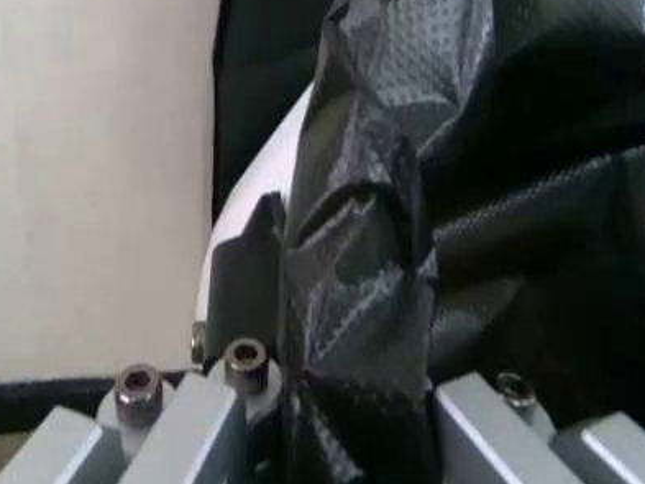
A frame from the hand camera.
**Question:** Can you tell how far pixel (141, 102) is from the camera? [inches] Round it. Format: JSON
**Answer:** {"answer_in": 14}

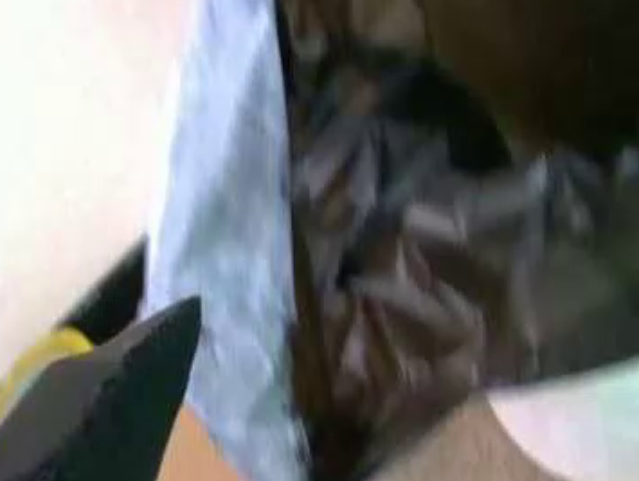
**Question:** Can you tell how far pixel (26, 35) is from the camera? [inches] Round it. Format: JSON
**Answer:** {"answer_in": 19}

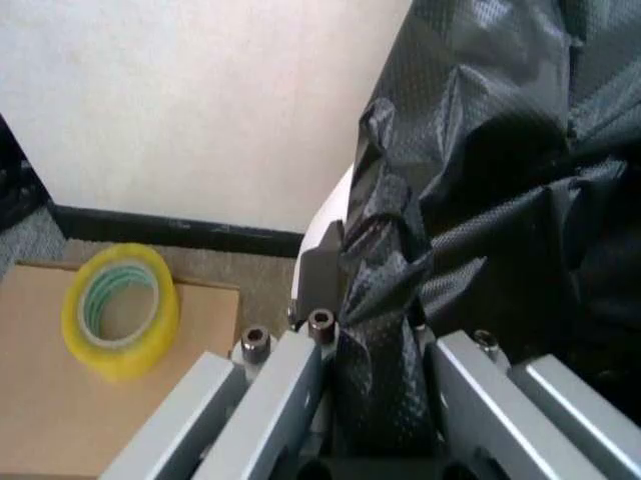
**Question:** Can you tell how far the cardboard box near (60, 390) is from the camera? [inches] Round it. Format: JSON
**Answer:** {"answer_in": 14}

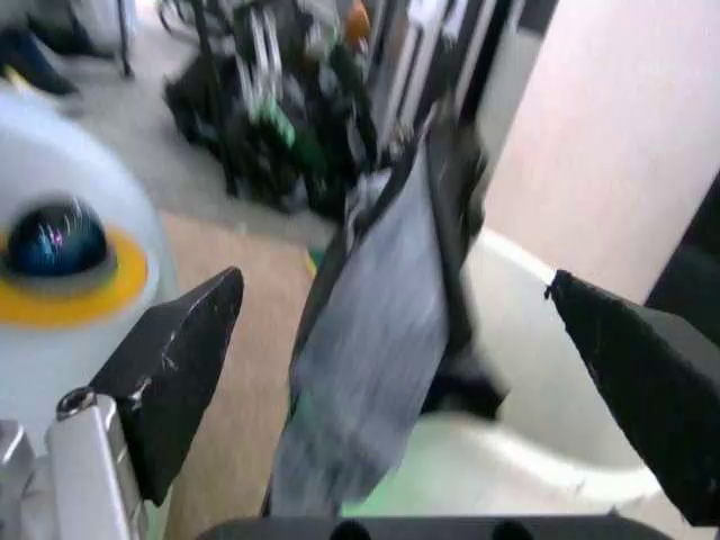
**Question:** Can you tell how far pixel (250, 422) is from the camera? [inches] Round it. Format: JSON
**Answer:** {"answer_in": 19}

